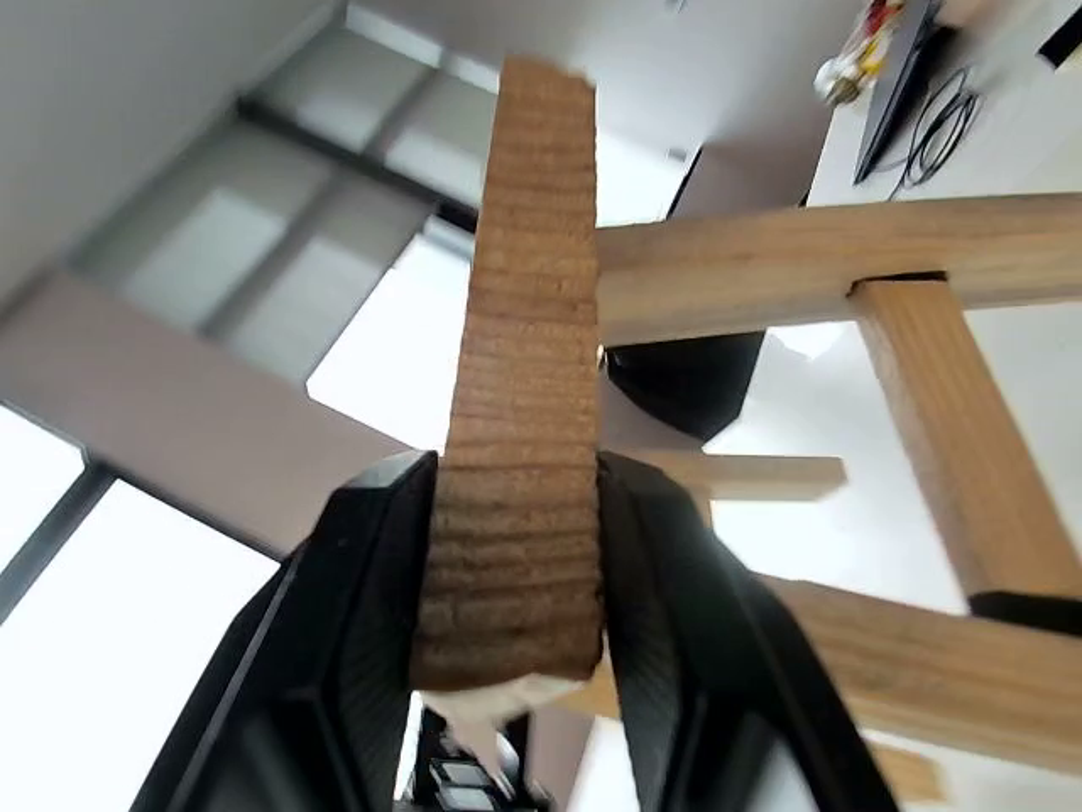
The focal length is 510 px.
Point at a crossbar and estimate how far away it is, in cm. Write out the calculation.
Position in the image: (940, 432)
Endpoints: (885, 283), (1031, 594)
Span in pixels = sqrt((1031 - 885)^2 + (594 - 283)^2) = 344 px
Real span: about 7.8 cm
Depth = focal length * real span / span in pixels = 510 * 7.8 / 344 = 11.6 cm
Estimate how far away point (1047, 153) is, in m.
0.376
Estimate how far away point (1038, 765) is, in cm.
9.5
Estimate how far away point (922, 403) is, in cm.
11.9
